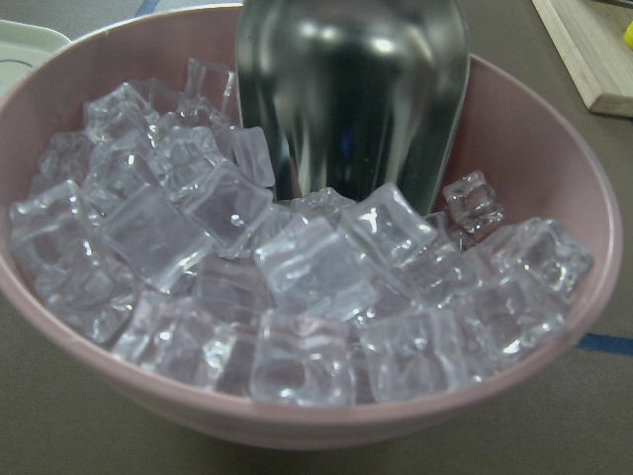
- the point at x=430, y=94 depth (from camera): 17.9 cm
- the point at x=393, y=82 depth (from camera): 17.3 cm
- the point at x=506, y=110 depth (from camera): 19.9 cm
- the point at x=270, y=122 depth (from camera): 18.8 cm
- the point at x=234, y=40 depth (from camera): 20.2 cm
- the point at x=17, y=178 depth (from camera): 14.1 cm
